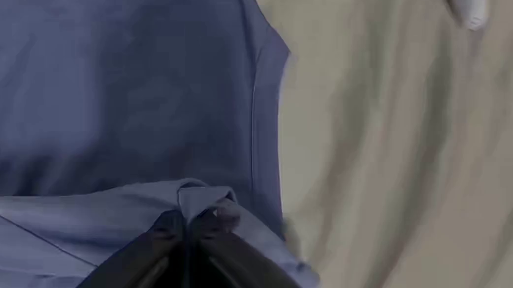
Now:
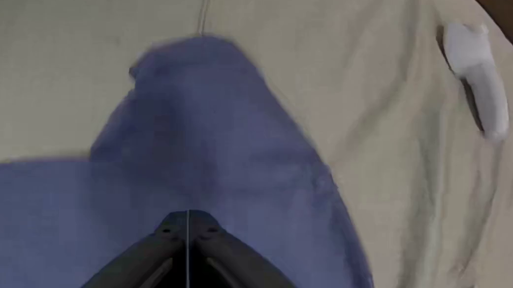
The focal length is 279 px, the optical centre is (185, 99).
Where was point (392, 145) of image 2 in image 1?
[332, 9]
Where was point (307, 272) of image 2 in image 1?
[222, 135]
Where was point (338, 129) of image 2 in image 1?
out of view
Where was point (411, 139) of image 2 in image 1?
[358, 6]
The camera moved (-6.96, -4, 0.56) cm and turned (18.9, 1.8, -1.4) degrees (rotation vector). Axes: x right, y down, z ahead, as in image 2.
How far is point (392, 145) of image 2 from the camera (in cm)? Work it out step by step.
Same point in image 1: (332, 9)
Lens distortion: too large to triangulate
Estimated depth: about 19.2 cm
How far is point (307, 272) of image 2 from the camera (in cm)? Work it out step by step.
Same point in image 1: (222, 135)
Lens distortion: too large to triangulate
Estimated depth: about 16.3 cm
